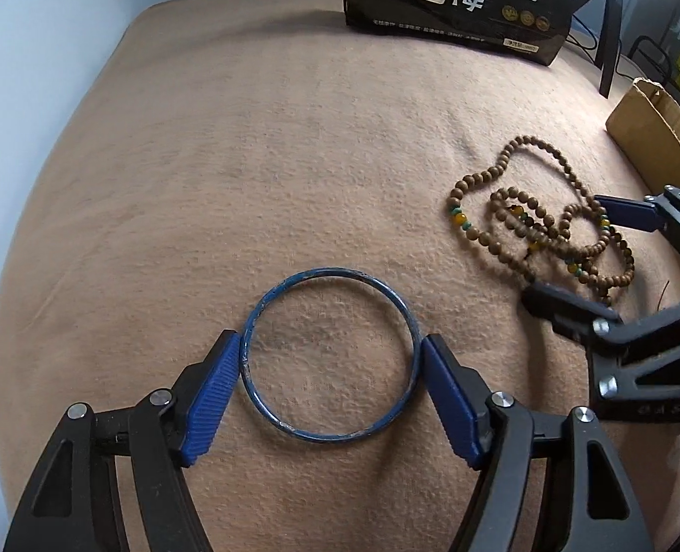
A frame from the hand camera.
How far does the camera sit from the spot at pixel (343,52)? 19.5 centimetres.
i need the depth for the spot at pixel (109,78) 19.4 centimetres.
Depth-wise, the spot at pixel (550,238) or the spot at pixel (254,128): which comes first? The spot at pixel (550,238).
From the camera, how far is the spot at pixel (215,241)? 13.3 centimetres.
